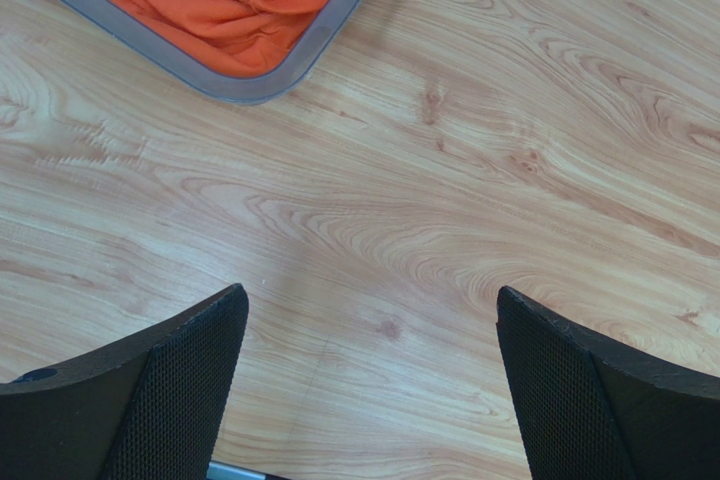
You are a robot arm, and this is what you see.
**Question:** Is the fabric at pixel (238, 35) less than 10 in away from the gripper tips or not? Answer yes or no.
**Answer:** yes

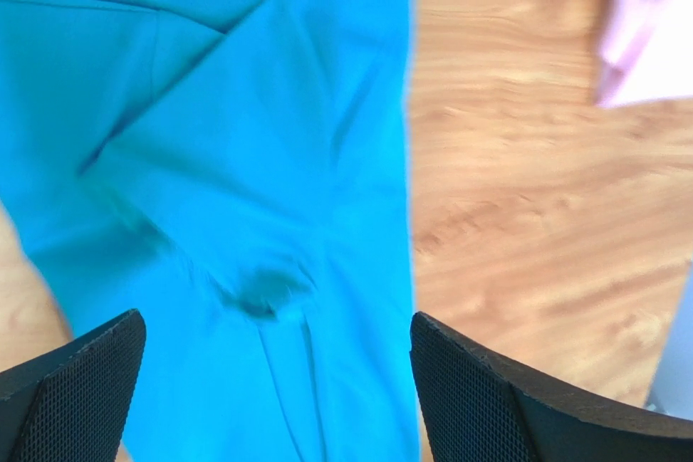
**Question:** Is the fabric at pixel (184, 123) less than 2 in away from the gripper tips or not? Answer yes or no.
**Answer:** no

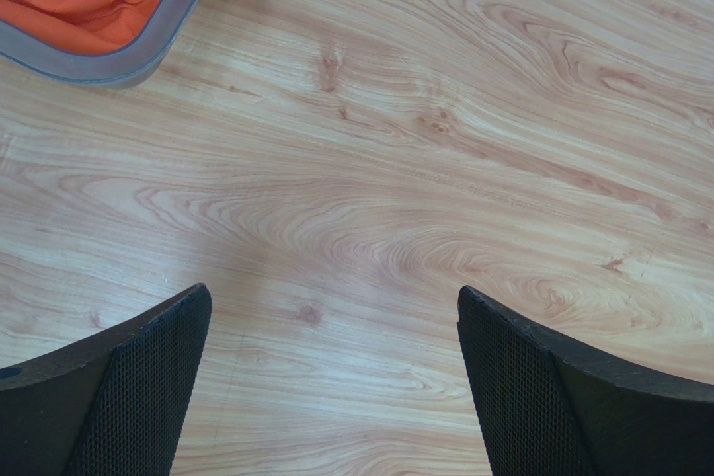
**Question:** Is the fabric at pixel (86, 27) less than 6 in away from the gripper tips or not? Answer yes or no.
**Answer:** no

